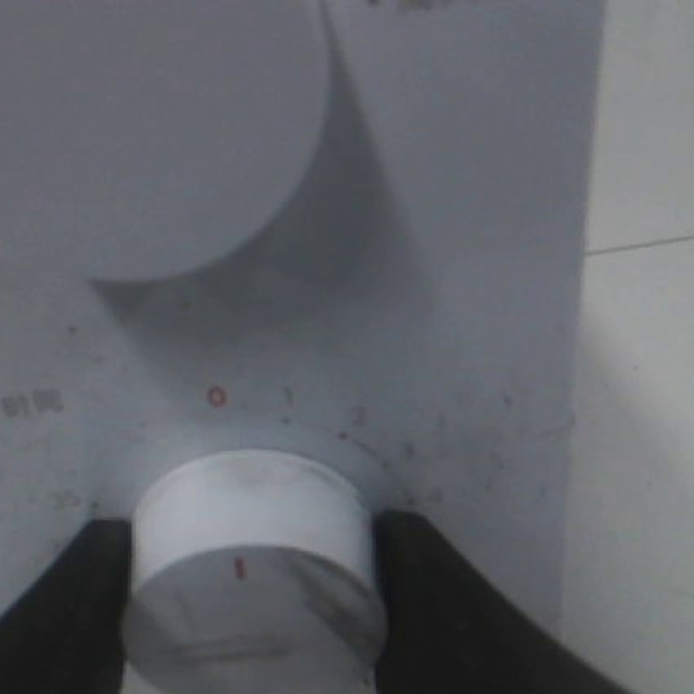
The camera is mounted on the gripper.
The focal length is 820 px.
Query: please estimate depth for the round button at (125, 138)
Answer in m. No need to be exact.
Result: 0.08
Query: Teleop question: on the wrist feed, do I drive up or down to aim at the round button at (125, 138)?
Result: up
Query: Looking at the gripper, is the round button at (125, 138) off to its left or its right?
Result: left
